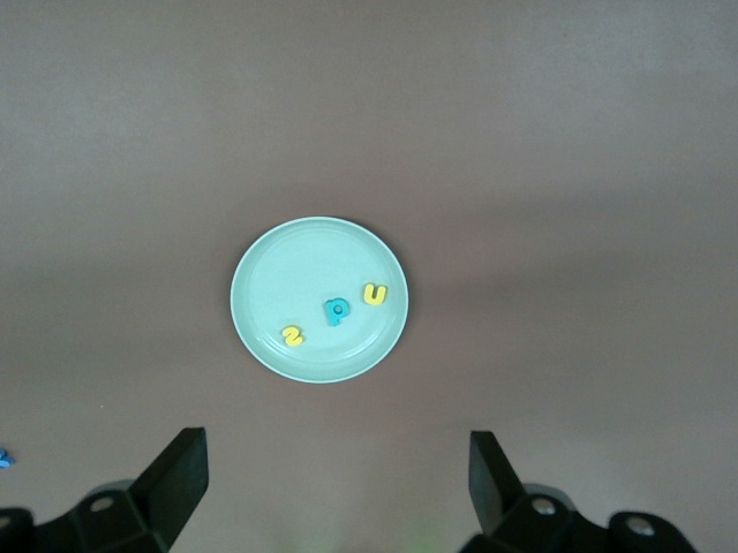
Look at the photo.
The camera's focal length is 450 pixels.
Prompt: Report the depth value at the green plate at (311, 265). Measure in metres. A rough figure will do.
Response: 0.51 m.

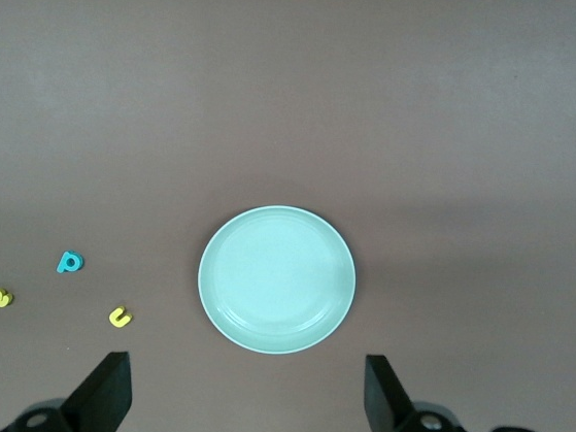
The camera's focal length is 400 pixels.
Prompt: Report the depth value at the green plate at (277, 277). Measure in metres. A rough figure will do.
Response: 0.52 m.

